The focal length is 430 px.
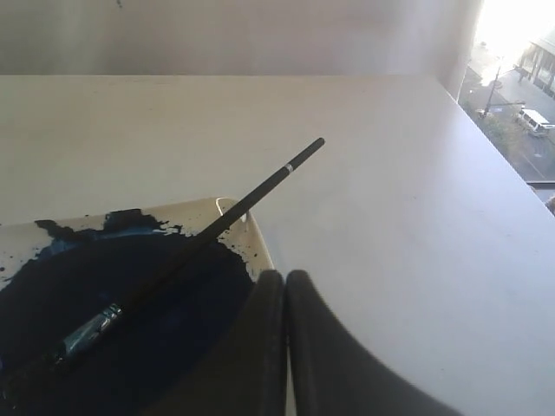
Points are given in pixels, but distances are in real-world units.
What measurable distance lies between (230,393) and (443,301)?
29.5 cm

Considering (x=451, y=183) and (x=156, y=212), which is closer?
(x=156, y=212)

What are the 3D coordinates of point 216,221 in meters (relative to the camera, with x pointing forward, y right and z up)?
(0.357, -0.050, -0.027)

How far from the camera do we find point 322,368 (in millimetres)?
71

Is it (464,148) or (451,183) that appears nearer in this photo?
(451,183)

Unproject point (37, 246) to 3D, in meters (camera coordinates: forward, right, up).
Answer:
(0.355, -0.196, -0.047)

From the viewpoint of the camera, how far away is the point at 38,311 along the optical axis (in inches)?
11.98

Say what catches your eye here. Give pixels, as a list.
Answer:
- bright window (512,52)

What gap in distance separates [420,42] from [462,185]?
0.384 metres

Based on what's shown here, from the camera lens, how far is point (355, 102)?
24.86 inches

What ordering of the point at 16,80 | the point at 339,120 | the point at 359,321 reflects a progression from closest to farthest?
the point at 359,321 < the point at 339,120 < the point at 16,80

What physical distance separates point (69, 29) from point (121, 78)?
0.157 m

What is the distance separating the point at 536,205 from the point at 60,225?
44.5 centimetres

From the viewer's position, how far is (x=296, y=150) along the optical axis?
50.8cm

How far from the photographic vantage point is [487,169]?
0.482 meters

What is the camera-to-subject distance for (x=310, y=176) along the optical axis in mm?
463

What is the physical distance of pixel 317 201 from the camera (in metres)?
0.424

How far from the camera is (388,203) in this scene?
1.391 feet
